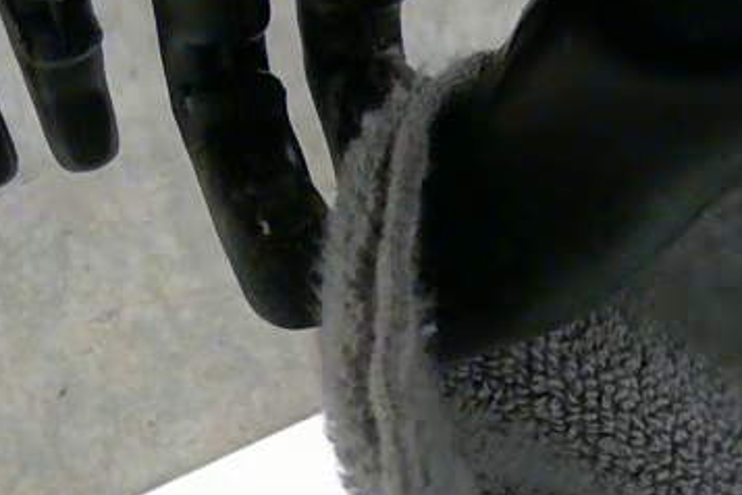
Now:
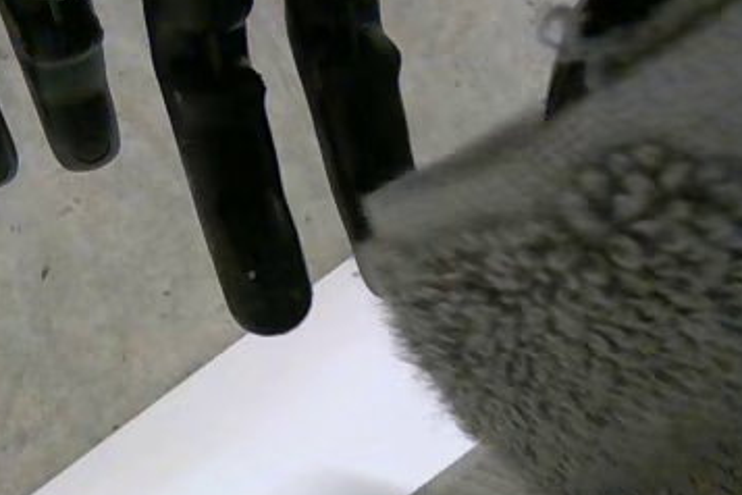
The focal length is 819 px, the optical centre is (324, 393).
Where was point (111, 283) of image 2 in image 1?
[110, 409]
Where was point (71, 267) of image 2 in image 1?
[83, 392]
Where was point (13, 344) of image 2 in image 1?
[27, 441]
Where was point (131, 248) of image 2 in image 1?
[132, 386]
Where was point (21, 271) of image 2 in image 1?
[46, 389]
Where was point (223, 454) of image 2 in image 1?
out of view
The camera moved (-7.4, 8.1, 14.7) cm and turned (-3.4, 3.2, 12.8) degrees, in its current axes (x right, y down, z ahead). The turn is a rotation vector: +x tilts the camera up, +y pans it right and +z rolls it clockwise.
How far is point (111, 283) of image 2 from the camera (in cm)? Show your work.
Same point in image 1: (110, 409)
Lens distortion: small
Without the rotation = (110, 409) rotated by (3.4, -3.2, -12.8) degrees = (65, 414)
Parallax in y = 414 - 283 = 131 px
Pixels from centre = 414 - 393 = 21 px
Depth = (focal length * move down - pixels from centre * move ahead) / parallax = (819 * 8.1 - 21 * 14.7) / 131 = (6633.9 - 308.7) / 131 = 6325.2 / 131 = 48.3 cm
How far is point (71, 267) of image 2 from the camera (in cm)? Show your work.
Same point in image 1: (83, 392)
Lens distortion: small
Without the rotation = (83, 392) rotated by (3.4, -3.2, -12.8) degrees = (33, 403)
Parallax in y = 403 - 267 = 136 px
Pixels from centre = 403 - 393 = 10 px
Depth = (focal length * move down - pixels from centre * move ahead) / parallax = (819 * 8.1 - 10 * 14.7) / 136 = (6633.9 - 147) / 136 = 6486.9 / 136 = 47.7 cm
